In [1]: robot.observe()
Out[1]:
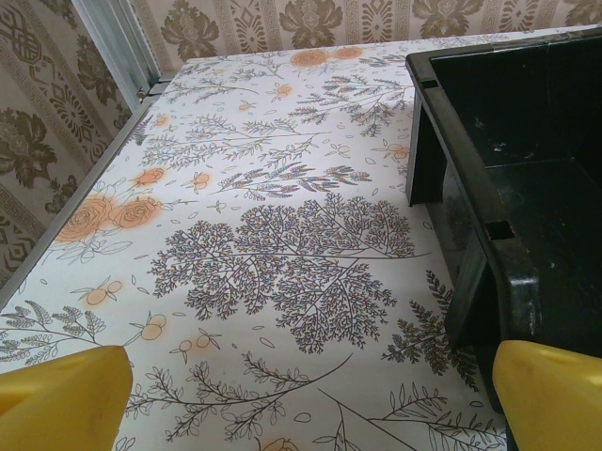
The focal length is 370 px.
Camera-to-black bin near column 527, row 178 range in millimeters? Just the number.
225
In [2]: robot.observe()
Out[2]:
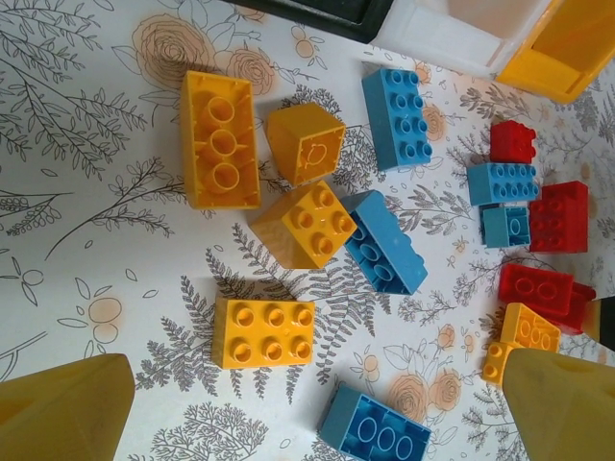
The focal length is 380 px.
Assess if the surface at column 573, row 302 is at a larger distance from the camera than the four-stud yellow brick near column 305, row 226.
Yes.
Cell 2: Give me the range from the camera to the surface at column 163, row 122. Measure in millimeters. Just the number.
183
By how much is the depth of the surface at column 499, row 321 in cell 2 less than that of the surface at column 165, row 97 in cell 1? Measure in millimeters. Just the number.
63
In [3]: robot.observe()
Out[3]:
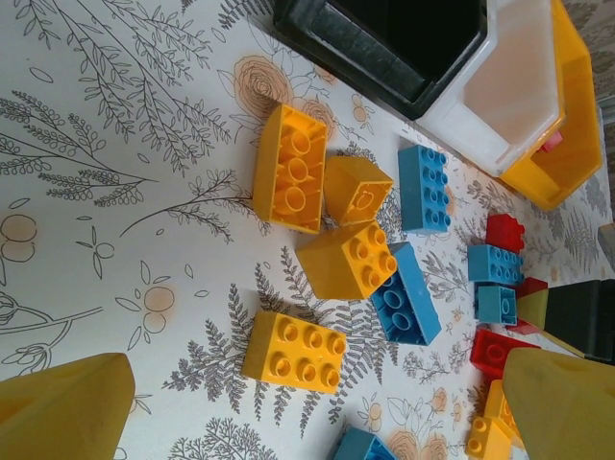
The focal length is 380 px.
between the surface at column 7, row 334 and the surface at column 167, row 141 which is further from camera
surface at column 167, row 141
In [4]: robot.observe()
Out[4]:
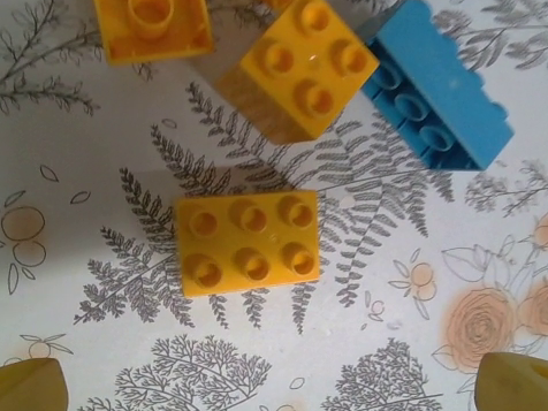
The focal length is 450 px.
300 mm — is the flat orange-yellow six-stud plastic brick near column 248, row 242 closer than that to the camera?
Yes.
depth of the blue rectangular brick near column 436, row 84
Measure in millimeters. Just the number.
152
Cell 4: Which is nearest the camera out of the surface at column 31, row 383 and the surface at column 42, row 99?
surface at column 31, row 383
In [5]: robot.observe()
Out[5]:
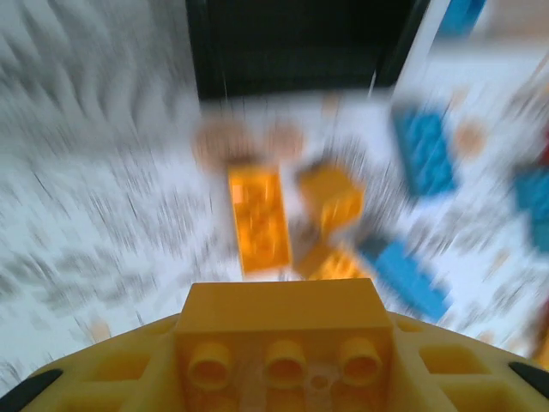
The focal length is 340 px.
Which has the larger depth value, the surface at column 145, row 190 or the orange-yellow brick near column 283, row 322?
surface at column 145, row 190
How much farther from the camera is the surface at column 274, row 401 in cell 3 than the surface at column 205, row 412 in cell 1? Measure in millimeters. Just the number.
31
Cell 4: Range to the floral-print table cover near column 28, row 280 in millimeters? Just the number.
145
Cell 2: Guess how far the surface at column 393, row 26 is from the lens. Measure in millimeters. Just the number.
219
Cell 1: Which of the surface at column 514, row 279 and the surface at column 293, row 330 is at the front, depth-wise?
surface at column 514, row 279
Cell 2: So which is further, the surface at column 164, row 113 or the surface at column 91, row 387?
surface at column 164, row 113
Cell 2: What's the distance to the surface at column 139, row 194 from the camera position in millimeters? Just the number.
175
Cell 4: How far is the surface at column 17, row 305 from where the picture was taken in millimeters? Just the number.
144
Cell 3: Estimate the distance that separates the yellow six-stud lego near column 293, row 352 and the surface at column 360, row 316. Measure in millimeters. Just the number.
72
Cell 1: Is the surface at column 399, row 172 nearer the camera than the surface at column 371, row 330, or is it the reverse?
surface at column 371, row 330
